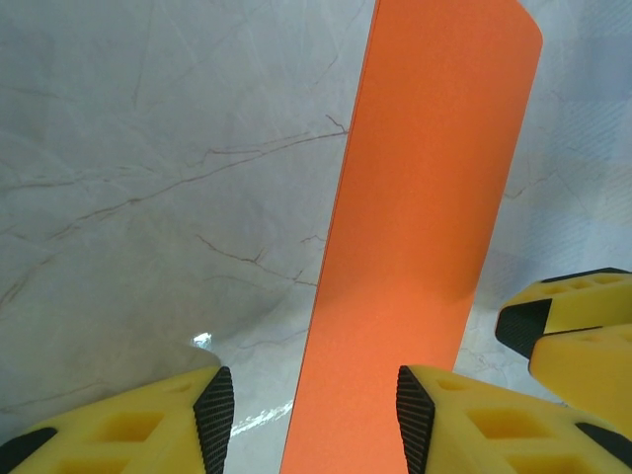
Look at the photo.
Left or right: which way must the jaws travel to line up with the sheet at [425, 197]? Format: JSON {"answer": "right"}
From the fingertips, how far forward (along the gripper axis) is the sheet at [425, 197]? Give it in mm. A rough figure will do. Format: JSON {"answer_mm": 55}
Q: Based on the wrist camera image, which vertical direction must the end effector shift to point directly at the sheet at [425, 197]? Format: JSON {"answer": "up"}
